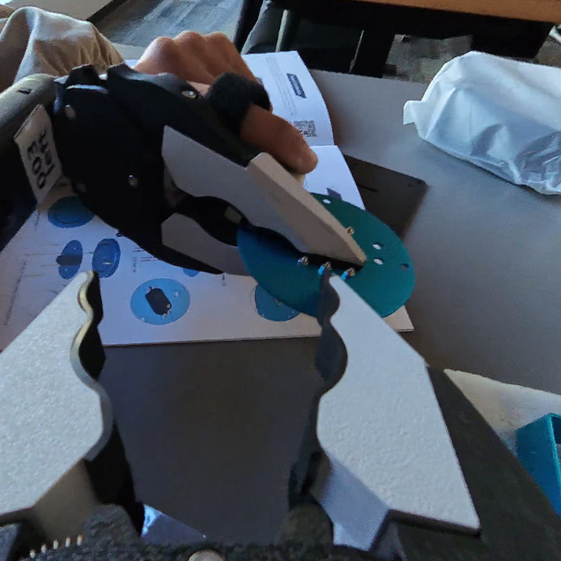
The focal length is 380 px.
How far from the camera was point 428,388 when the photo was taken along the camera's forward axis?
88 mm

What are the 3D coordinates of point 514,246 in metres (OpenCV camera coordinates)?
(0.174, -0.023, 0.334)

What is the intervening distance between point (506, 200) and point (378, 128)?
0.462 ft

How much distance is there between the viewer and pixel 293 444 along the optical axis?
202 mm

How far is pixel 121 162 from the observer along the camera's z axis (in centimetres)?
17.7

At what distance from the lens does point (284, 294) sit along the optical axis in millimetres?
154

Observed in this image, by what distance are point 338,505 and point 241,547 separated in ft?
0.081

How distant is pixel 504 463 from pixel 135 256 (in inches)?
9.94

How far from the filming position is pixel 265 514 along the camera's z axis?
0.177m

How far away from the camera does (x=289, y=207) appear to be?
0.163 meters

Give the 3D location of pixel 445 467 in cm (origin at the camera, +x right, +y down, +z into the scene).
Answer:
(2.8, 3.3, 7.0)

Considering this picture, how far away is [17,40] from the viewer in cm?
27.3

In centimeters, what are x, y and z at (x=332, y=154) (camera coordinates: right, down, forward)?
(4.3, -11.5, 38.0)

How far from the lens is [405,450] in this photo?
72mm

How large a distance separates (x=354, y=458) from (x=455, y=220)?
12.35 inches

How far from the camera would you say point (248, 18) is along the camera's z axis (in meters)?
1.255
